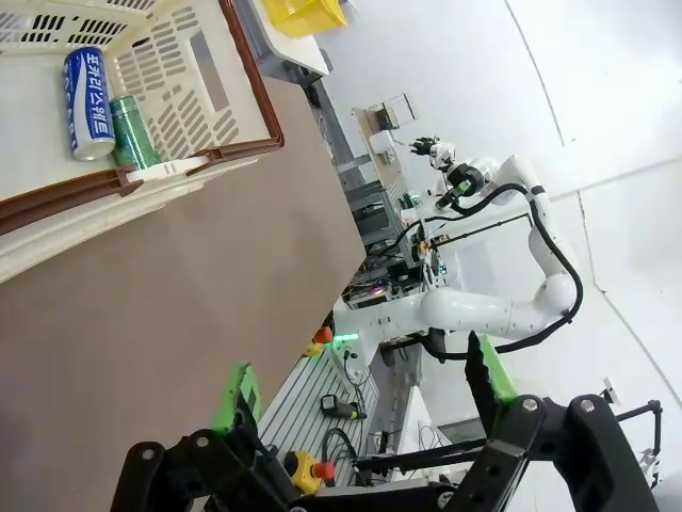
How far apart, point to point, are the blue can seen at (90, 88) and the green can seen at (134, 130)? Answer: ~8.0 cm
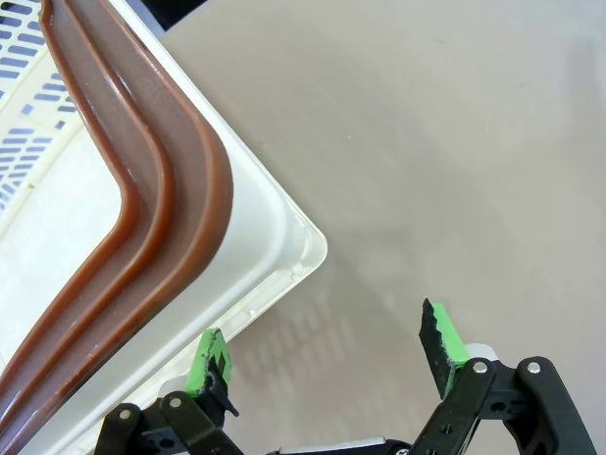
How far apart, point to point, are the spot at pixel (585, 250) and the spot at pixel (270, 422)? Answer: ~28.5 cm
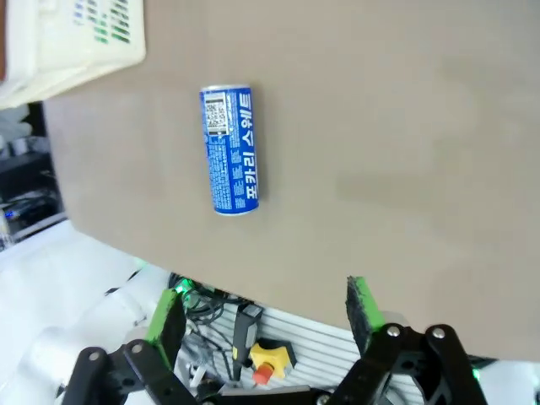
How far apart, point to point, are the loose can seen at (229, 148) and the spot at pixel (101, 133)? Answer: ~31.9 cm
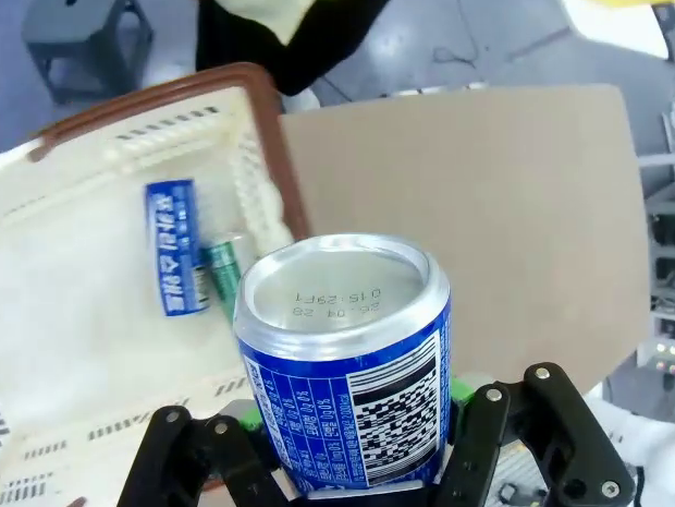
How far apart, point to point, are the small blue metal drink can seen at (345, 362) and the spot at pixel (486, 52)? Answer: ~194.6 cm
